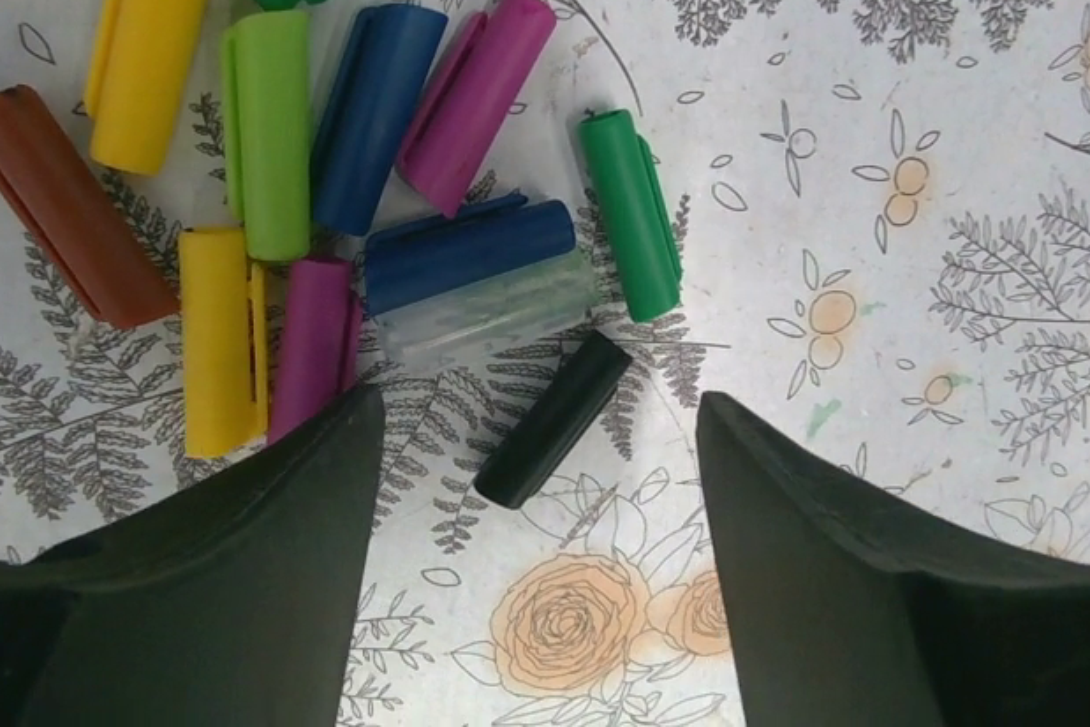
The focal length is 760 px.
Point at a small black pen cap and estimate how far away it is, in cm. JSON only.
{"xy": [555, 423], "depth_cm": 15.7}
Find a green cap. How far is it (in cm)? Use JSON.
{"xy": [617, 154], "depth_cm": 14.5}
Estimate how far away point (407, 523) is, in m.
0.163
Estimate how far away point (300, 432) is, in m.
0.117
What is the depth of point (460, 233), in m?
0.142
